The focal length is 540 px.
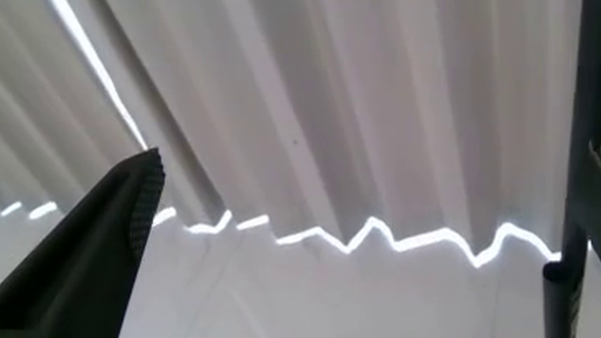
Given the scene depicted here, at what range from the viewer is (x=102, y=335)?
15.2 centimetres

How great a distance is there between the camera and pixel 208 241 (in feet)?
5.499

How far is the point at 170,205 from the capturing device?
68.90 inches

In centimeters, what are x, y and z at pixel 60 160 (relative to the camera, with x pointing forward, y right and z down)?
(177.4, -77.7, -2.5)

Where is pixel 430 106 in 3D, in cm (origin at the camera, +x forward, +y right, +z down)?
(115.1, 28.1, -13.4)

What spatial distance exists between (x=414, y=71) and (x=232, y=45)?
40.8cm

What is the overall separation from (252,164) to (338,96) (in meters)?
0.369

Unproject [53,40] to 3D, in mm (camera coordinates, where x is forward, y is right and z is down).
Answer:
(1401, -628, -327)

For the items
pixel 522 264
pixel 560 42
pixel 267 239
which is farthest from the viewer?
pixel 267 239

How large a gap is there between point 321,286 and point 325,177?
29.4 cm

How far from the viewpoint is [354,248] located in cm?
147.6

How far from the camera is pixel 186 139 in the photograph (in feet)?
4.997

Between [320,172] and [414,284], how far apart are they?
0.372 meters

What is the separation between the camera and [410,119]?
3.928 feet

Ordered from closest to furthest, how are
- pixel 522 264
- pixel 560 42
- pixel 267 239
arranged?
1. pixel 560 42
2. pixel 522 264
3. pixel 267 239

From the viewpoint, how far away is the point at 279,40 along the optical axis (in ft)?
3.814

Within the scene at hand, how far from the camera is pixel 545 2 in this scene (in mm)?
925

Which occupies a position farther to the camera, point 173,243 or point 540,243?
point 173,243

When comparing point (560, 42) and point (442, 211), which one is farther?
point (442, 211)

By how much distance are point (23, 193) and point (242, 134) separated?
40.77 inches

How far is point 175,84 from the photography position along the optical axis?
136.2 centimetres

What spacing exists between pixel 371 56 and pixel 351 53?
0.138 feet

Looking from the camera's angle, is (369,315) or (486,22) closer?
(486,22)
